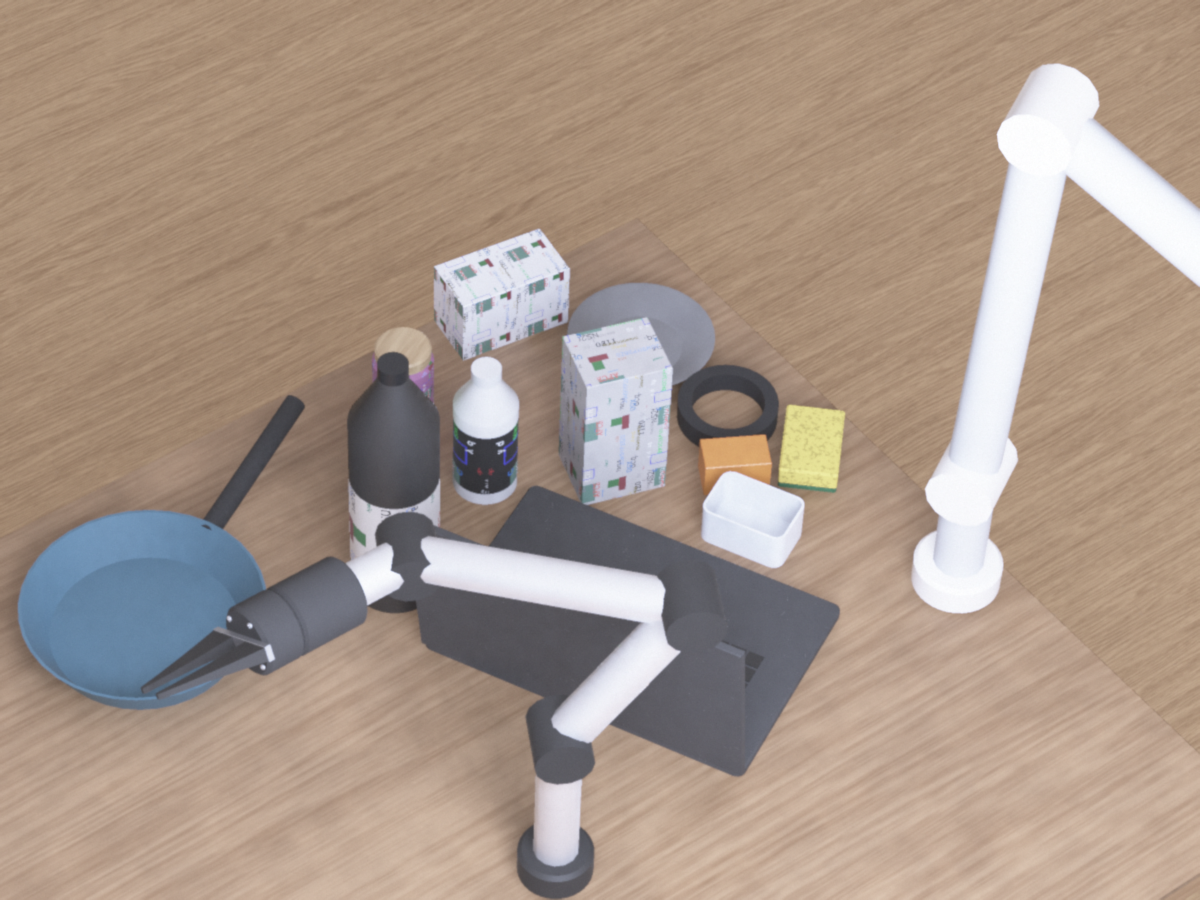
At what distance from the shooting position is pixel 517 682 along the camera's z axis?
12.098ft

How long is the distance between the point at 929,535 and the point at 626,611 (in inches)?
23.00

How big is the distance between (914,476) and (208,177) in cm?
109.3

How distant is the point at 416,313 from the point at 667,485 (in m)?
1.327

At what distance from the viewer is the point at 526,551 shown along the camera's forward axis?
12.454 ft

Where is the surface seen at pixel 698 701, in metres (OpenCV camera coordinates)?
(0.092, 0.234, 3.548)

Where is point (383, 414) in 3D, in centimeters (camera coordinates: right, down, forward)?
(-20.2, -3.3, 356.8)

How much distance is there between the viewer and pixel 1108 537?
4.917 m

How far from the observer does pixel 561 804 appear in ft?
11.292

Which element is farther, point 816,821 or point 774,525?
point 774,525

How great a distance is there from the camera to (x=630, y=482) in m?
3.853

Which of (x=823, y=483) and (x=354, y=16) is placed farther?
(x=354, y=16)

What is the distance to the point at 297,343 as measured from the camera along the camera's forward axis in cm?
510.3

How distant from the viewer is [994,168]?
537.4 cm

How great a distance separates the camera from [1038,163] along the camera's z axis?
130.70 inches

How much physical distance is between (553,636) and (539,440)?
38.0 cm

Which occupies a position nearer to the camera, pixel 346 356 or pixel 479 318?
pixel 479 318

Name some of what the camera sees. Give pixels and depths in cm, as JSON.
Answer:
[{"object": "box", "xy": [501, 294], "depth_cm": 394.2}, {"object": "laptop", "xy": [576, 642], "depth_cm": 357.0}]
